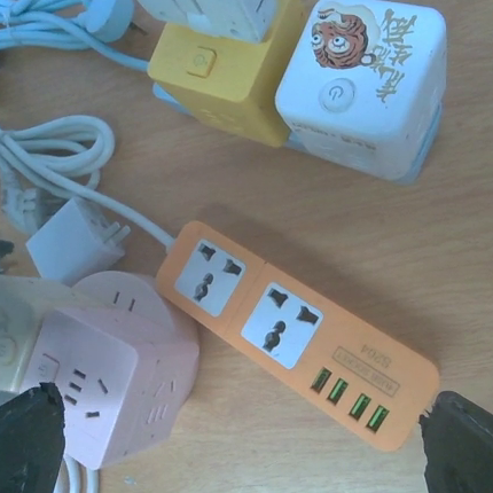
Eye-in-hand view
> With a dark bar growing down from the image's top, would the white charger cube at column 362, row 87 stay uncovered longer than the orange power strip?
No.
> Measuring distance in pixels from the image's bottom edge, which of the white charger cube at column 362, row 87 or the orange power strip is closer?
The orange power strip.
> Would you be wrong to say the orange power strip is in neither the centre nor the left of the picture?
No.
